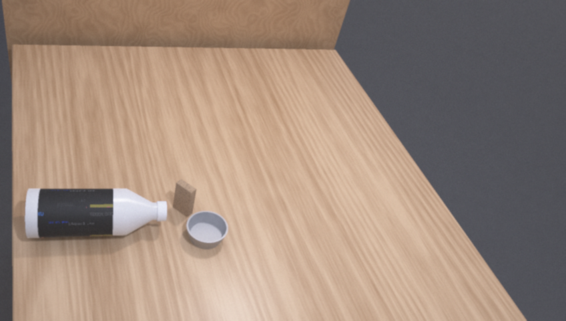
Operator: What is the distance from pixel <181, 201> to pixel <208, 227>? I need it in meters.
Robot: Approx. 0.058 metres
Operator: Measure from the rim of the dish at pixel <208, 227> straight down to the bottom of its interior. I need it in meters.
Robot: Approx. 0.019 metres
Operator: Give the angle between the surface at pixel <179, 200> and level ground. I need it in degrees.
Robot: Approx. 90°
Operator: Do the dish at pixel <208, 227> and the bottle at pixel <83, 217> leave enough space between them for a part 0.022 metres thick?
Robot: Yes
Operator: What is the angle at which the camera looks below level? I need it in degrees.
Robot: Approx. 40°
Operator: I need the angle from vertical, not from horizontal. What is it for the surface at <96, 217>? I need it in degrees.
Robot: Approx. 37°
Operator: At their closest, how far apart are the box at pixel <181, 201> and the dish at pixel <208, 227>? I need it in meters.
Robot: Approx. 0.015 metres
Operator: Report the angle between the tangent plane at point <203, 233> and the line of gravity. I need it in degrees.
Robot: Approx. 90°
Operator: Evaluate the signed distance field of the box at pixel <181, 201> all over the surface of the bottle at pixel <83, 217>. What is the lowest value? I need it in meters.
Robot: Approx. 0.028 metres
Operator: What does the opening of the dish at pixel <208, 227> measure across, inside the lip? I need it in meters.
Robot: Approx. 0.059 metres
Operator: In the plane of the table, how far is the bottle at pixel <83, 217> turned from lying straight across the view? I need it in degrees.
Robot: Approx. 13°
